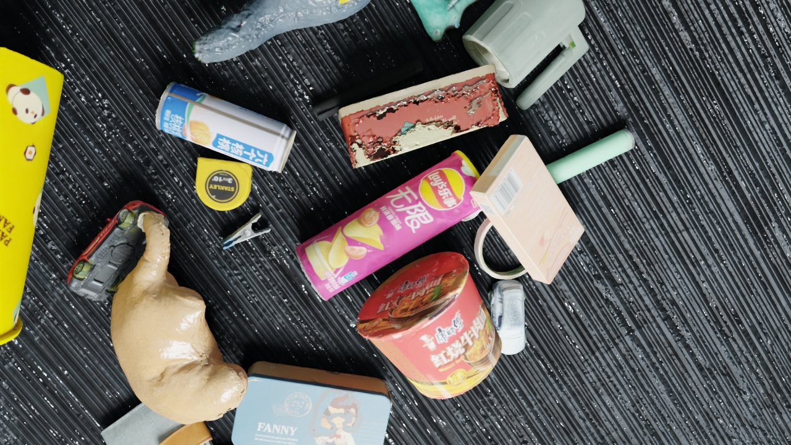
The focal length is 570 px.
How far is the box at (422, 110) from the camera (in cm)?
60.3
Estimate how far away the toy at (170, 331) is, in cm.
58.3
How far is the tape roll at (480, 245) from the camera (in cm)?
66.1
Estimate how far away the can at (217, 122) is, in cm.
59.9
